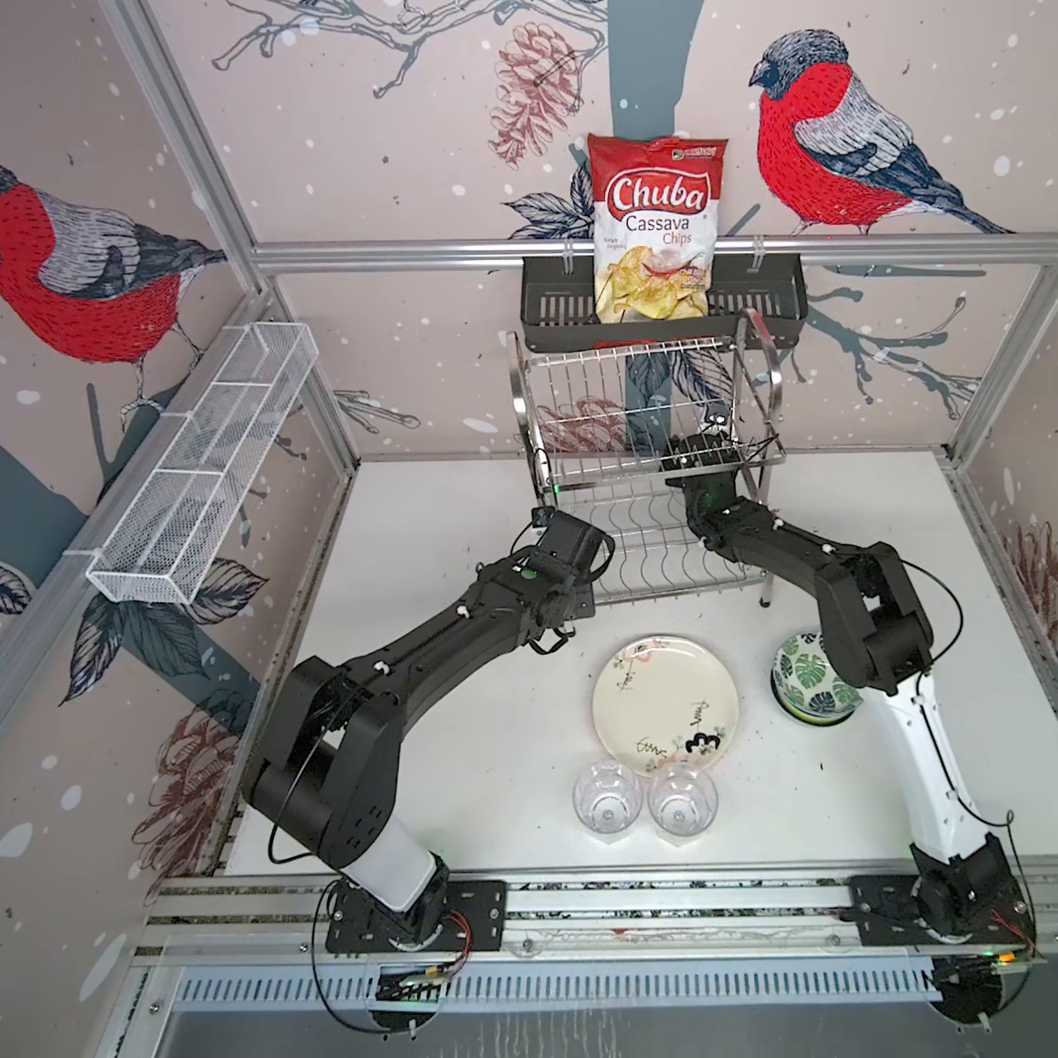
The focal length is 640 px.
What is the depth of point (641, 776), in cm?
80.8
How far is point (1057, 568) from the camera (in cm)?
100.5
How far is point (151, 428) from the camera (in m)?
0.762
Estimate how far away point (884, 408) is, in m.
1.213
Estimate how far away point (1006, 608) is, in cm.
103.2
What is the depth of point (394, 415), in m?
1.215
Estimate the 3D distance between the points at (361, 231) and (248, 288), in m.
0.198
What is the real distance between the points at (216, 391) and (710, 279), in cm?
67.4
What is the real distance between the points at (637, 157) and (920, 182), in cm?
40.8
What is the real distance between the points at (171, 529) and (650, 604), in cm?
60.8
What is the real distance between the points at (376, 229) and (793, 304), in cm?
62.5
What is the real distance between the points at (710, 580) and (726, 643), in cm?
9.7
